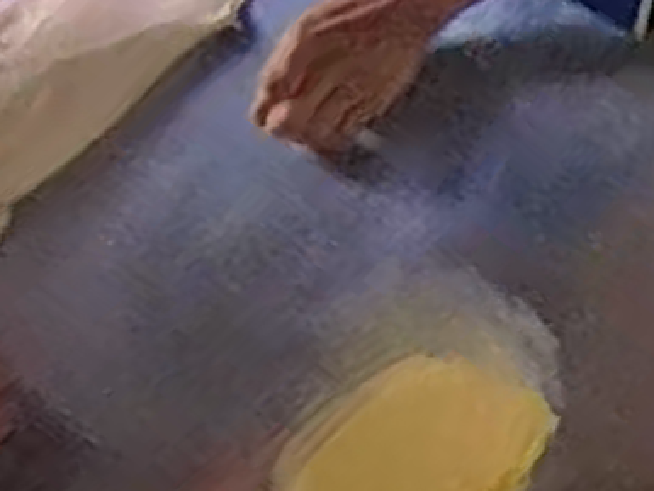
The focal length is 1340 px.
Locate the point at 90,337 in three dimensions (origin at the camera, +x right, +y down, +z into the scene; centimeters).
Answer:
(-13.4, 5.2, 77.0)

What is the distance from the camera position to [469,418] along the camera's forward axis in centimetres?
70.2

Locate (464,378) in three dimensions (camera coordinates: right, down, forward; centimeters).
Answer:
(7.5, 7.2, 72.2)

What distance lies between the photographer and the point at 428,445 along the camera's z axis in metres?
0.691

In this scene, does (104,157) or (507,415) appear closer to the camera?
(507,415)

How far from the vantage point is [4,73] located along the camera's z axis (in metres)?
0.838

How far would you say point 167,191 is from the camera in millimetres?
823

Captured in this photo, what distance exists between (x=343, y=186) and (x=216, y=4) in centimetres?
18.2

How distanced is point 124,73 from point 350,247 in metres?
0.196

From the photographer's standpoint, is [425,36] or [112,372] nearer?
[112,372]

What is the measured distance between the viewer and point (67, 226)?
0.805 m

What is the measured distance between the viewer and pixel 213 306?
0.787m

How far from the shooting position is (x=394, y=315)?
2.554ft

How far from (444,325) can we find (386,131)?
144 mm

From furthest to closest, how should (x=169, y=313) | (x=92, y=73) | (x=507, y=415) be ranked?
(x=92, y=73), (x=169, y=313), (x=507, y=415)

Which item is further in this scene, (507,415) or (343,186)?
(343,186)

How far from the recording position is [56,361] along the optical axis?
757 mm

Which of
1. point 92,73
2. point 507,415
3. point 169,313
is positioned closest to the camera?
point 507,415

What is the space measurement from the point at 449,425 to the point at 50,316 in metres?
0.237

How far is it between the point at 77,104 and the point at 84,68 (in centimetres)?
2.4

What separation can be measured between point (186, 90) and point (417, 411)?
11.43 inches

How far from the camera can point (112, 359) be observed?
30.27 inches

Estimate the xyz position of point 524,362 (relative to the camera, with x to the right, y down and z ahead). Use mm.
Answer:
(110, 65, 740)
